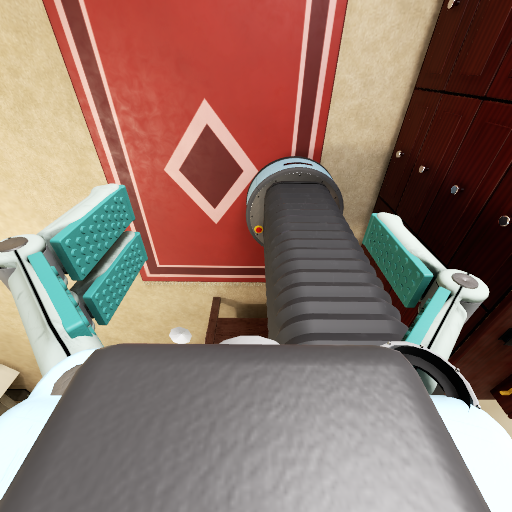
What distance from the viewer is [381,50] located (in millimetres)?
1071

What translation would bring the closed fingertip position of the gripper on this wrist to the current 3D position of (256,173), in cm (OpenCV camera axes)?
(0.4, -44.5, 125.7)

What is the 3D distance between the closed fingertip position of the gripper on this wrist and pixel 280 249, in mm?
653

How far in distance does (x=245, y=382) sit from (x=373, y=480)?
1.0cm

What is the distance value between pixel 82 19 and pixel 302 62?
0.916 m

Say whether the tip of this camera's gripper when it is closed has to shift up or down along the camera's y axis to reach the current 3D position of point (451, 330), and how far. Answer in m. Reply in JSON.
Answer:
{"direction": "down", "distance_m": 0.038}

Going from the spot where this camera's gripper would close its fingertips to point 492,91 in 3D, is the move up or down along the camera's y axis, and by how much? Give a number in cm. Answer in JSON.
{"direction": "up", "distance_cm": 46.9}

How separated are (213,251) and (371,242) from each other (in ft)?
5.356

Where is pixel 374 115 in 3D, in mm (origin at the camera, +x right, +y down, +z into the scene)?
(582, -690, 1222)

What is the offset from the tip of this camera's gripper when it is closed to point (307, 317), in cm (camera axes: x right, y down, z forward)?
(11.5, 15.1, 41.3)

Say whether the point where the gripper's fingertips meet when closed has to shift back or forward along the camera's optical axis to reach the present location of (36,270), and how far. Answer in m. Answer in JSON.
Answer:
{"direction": "back", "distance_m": 0.064}

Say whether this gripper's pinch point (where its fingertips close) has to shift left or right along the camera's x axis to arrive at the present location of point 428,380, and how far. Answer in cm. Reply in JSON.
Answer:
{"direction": "right", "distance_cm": 4.7}

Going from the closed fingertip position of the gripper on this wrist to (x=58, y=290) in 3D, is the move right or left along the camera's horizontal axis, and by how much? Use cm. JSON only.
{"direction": "left", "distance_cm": 4.8}

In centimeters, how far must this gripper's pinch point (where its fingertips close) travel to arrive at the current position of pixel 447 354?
9.4

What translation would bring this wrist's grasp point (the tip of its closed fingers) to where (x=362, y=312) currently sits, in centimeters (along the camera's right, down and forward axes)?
(24.3, 14.4, 43.3)

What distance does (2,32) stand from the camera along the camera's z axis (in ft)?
3.392

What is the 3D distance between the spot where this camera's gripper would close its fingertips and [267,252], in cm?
80.5

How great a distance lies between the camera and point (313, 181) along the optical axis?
3.824 feet

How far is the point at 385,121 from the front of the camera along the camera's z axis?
1238 mm

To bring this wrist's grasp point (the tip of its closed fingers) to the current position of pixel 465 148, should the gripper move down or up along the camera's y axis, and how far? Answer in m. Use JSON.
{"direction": "up", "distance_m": 0.340}
